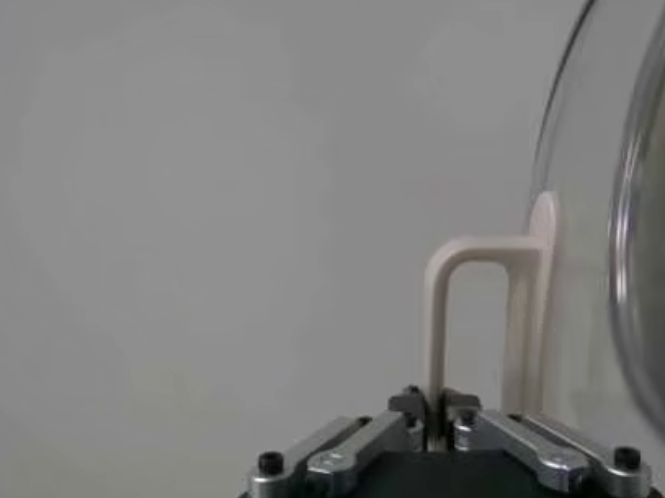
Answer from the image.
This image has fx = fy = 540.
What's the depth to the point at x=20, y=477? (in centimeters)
~63.0 cm

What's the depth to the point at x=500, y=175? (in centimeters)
~51.0 cm

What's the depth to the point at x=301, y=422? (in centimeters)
~57.1 cm

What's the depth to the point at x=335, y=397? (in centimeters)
~56.5 cm

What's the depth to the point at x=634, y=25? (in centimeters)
~47.2 cm

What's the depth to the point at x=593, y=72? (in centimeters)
~48.6 cm

